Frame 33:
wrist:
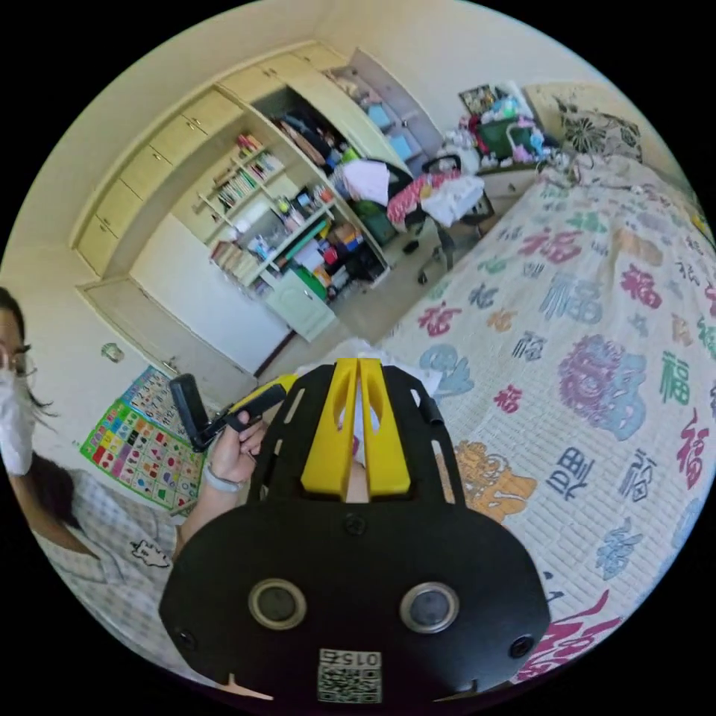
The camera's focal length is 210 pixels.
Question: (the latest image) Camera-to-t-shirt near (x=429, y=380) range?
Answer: About 34.9 centimeters.

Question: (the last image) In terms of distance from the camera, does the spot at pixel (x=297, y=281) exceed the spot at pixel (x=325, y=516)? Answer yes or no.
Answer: Yes.

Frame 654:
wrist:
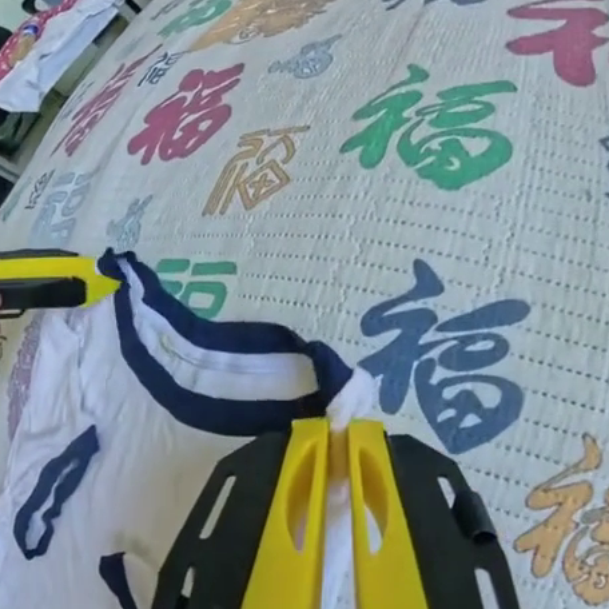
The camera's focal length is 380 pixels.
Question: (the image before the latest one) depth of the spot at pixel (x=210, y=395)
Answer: About 136.4 centimeters.

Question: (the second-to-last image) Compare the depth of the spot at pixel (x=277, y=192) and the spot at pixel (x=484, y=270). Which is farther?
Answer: The spot at pixel (x=277, y=192).

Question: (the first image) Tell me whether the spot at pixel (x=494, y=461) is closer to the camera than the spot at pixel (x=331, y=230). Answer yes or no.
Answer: Yes.

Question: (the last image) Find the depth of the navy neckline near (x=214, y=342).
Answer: About 18.3 centimeters.

